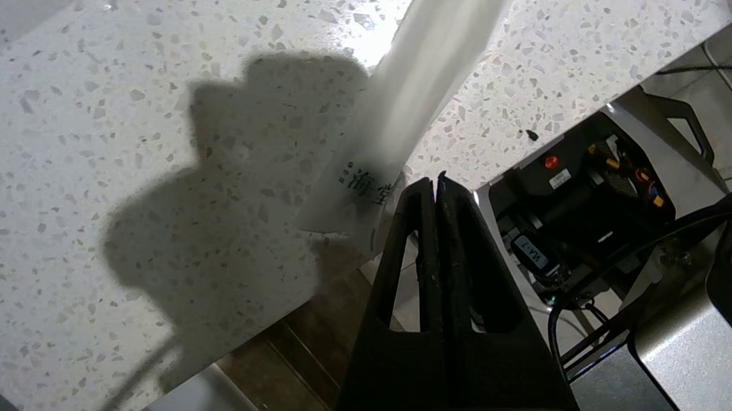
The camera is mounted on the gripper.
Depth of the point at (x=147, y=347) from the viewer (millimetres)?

Approximately 204 mm.

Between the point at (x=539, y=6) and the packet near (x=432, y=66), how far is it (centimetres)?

Approximately 5.4 cm.

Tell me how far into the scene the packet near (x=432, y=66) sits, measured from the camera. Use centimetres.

Approximately 16.4 cm.

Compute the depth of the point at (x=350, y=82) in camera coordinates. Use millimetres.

Approximately 179 mm.

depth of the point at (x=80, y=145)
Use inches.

Approximately 7.1 in.

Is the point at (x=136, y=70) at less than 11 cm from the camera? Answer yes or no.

No.

